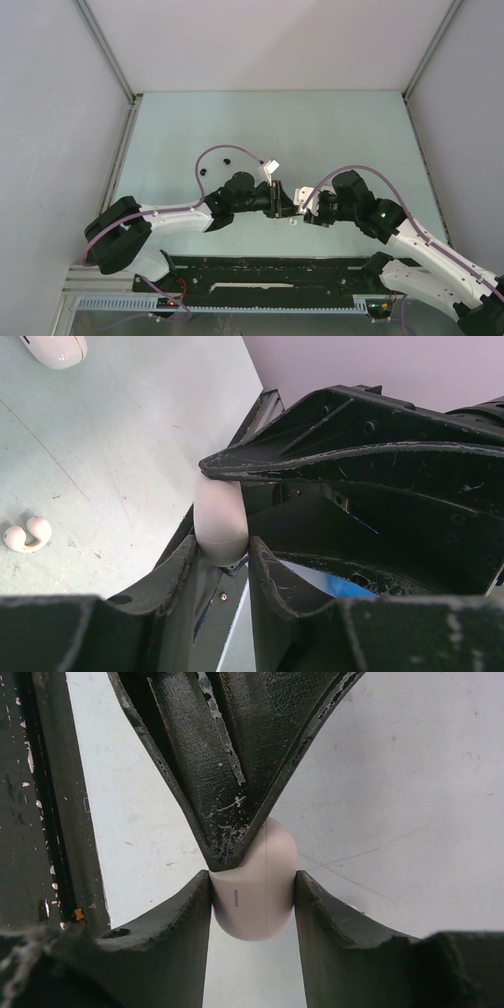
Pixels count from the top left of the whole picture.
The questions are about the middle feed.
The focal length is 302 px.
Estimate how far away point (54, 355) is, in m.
0.224
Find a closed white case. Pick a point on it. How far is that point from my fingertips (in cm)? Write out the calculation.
Where the fingertips would meet: pixel (224, 540), depth ≈ 14.9 cm
Closed white case: pixel (219, 514), depth ≈ 12.9 cm
Forward = object depth - fingertip depth = 12.9 - 14.9 = -2.0 cm
Right of the fingertips ≈ -0.2 cm
Down from the fingertips ≈ -1.3 cm
Straight-line distance = √(forward² + right² + down²) = √((-2.0)² + (-0.2)² + (-1.3)²) = 2.4 cm
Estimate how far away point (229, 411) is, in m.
0.469
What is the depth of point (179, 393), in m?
0.370
